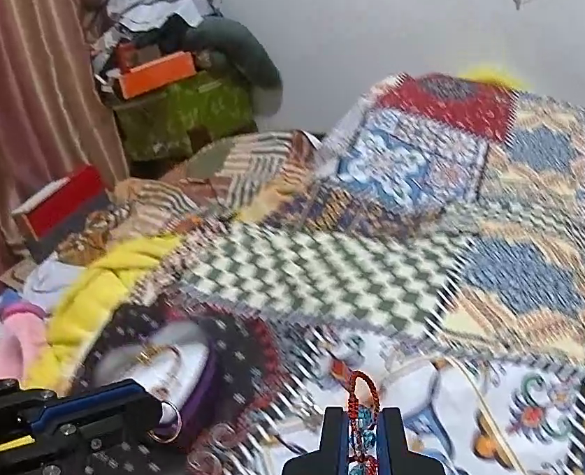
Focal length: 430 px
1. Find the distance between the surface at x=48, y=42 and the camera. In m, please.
1.498 m.
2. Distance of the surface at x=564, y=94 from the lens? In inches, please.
47.0 in.
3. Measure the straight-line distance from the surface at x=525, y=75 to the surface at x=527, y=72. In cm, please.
1.3 cm.
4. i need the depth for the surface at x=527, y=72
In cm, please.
123.0 cm.
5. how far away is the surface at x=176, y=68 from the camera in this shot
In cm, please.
148.0 cm.
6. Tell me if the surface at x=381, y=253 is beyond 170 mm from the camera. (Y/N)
Y.
